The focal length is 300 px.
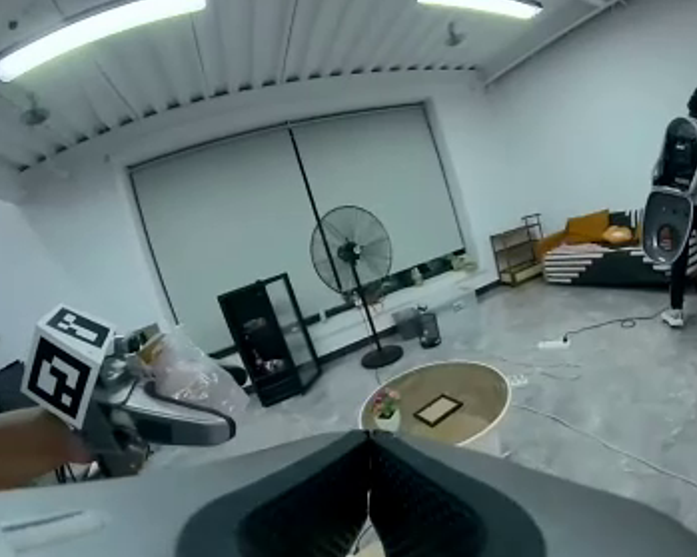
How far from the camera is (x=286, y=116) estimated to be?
2992mm

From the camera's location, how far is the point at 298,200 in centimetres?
321.9

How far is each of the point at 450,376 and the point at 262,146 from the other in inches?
116.23

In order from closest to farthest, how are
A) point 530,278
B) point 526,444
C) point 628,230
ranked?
point 526,444, point 628,230, point 530,278

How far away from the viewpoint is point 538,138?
3.18 meters

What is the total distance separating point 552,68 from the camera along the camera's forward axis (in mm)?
2645

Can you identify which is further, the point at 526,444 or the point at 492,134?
the point at 492,134

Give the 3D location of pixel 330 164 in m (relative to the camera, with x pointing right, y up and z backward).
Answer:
(-0.210, 1.274, -3.288)

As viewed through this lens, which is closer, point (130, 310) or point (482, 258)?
point (130, 310)

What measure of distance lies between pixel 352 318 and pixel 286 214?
1.32 metres

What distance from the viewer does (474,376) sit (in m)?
1.19

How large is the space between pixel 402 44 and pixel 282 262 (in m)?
2.58

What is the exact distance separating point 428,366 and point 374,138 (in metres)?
2.92

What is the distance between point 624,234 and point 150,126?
190.42 inches

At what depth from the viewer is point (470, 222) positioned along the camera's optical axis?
355.6 centimetres

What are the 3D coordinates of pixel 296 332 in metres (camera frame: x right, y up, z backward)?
(-0.482, -0.493, -2.743)

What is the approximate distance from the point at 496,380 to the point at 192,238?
118.21 inches

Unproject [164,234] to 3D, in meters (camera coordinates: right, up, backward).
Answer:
(-1.885, 0.461, -2.876)

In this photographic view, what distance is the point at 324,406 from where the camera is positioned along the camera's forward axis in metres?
2.21

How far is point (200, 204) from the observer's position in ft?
9.73

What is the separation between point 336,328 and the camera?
3.16 meters

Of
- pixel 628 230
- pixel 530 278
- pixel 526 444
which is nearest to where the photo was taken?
pixel 526 444

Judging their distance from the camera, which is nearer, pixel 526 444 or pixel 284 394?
pixel 526 444
